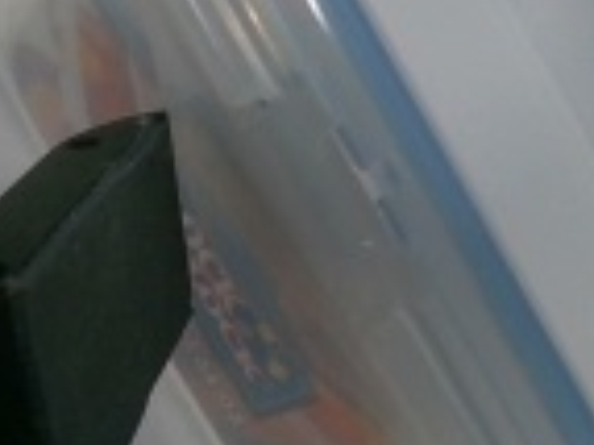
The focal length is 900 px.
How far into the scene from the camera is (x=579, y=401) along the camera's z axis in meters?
0.09

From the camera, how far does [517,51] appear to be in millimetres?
96

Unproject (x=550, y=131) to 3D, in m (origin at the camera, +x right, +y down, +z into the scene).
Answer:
(0.028, -0.010, 0.096)

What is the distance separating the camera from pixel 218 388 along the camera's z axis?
0.419 feet

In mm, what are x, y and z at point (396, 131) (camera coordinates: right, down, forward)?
(10, -9, 84)

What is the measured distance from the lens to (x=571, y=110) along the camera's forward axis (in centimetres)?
9.9

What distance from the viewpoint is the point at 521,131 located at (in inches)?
3.66

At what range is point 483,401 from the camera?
9.0 cm

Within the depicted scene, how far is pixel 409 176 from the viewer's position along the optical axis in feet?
0.28

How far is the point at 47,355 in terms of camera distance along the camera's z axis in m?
0.08

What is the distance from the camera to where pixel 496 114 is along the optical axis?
9.1 cm

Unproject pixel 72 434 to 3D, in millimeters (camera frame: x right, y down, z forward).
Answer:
(-19, 18, 83)
